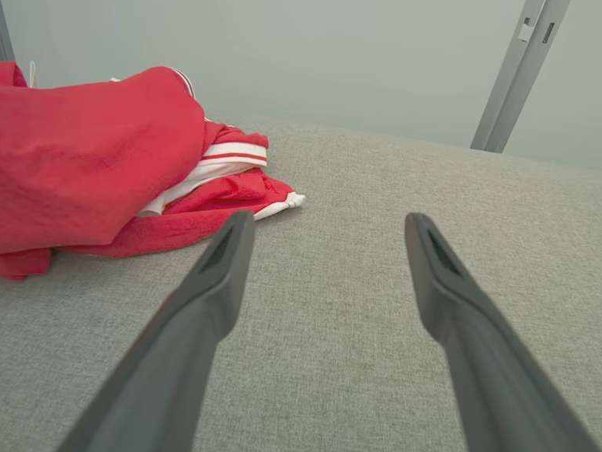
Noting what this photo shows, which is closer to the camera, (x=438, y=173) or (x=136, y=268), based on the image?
(x=136, y=268)

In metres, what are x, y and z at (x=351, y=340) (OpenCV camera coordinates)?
(0.029, 0.065, 0.220)

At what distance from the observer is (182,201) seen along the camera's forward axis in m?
0.27

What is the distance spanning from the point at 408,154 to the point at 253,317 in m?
0.28

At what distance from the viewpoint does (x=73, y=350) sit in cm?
20.2

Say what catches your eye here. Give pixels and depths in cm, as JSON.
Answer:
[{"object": "garment", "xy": [42, 159], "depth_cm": 18.7}]

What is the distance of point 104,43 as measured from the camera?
729mm

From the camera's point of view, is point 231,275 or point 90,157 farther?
point 90,157

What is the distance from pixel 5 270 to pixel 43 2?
2.375 feet

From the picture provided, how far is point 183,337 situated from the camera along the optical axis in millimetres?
72

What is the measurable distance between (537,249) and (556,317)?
0.234ft

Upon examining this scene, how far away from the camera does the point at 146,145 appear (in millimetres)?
242

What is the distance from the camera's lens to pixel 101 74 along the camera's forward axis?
30.04 inches

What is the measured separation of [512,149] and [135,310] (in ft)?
2.60

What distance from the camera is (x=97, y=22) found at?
0.70 meters

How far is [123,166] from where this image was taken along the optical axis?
0.22 m

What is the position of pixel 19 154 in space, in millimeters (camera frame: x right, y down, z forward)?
(-133, -34, 179)

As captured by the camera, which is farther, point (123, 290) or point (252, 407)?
point (123, 290)
